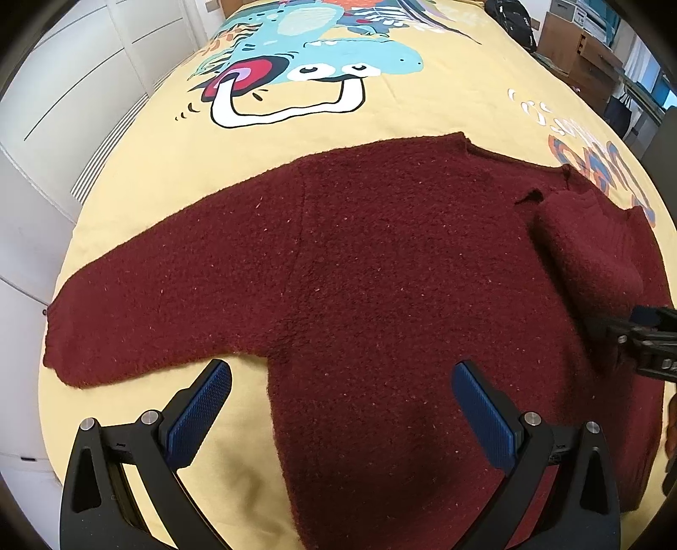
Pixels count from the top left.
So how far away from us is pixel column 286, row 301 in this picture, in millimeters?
It's roughly 187 mm from the lens.
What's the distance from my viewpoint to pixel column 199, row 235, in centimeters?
Pixel column 199, row 235 sits about 21.8 cm away.
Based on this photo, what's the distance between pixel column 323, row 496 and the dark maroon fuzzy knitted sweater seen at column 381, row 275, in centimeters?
Roughly 17.2 cm.
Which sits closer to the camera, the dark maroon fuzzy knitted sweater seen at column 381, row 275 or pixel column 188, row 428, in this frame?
pixel column 188, row 428
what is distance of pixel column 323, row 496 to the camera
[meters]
Somewhere near 0.143 m.
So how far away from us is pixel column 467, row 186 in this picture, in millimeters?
Its depth is about 219 mm.
